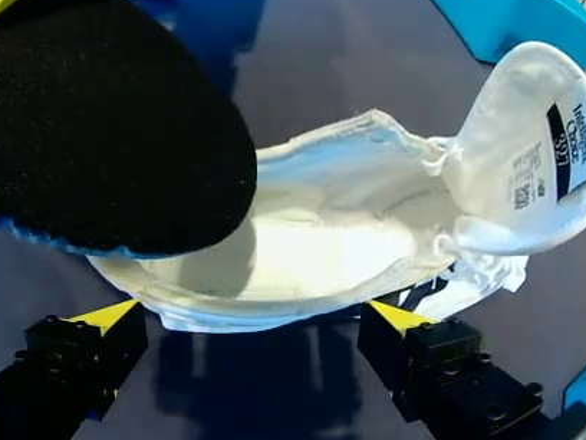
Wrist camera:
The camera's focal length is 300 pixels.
Query: Camera-wise, the spot at pixel [210, 184] or the spot at pixel [341, 36], which is closer? Reply in plain English.
Result: Looking at the spot at pixel [210, 184] and the spot at pixel [341, 36], the camera sits closer to the spot at pixel [210, 184].
Query: Is the spot at pixel [86, 426] farther from the camera than the spot at pixel [165, 81], or is it the other way around? Reply in plain English.
Result: Of the spot at pixel [86, 426] and the spot at pixel [165, 81], the camera is farther from the spot at pixel [86, 426].
Query: Checking: how far is the spot at pixel [405, 246] from my camera right now, in cm? Reply in plain English.
Result: The spot at pixel [405, 246] appears at a camera distance of 19.9 centimetres.
Query: How far off is the spot at pixel [160, 16] from whoever took this picture, in cm? Reply in plain English.
Result: From where the picture was taken, the spot at pixel [160, 16] is about 27.7 centimetres away.
Query: what depth is the spot at pixel [430, 266] at
Use cm. Reply in plain English.
Result: From the lens, the spot at pixel [430, 266] is about 10.8 centimetres away.
Query: Give the 3D distance separating the spot at pixel [86, 426] and the spot at pixel [430, 266]. Use cm. Reply in plain English.
Result: The real-world distance between the spot at pixel [86, 426] and the spot at pixel [430, 266] is approximately 24.8 centimetres.
Query: Kindly provide the distance between the spot at pixel [405, 246] and the spot at pixel [165, 81]. Use cm. Reply in plain English.
Result: The actual distance between the spot at pixel [405, 246] and the spot at pixel [165, 81] is close to 17.9 centimetres.
